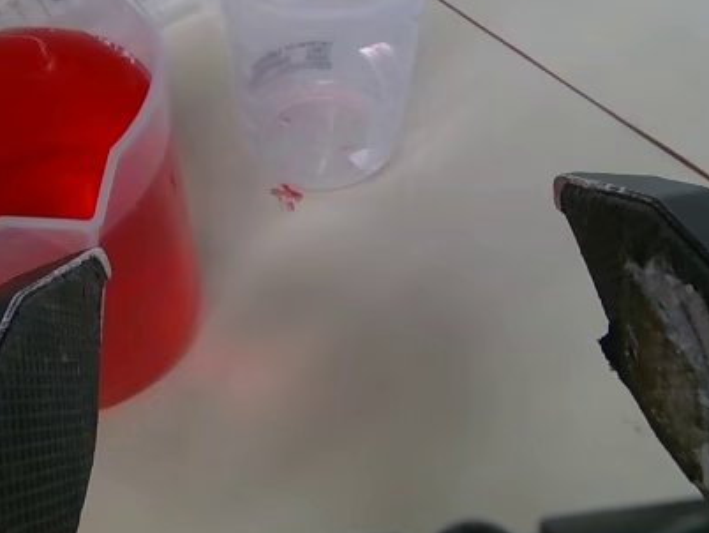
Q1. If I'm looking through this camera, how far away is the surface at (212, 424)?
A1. I'd say 20.5 cm.

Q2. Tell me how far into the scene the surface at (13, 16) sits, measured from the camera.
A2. Close to 17.6 cm.

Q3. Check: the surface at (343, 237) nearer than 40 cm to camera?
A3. yes

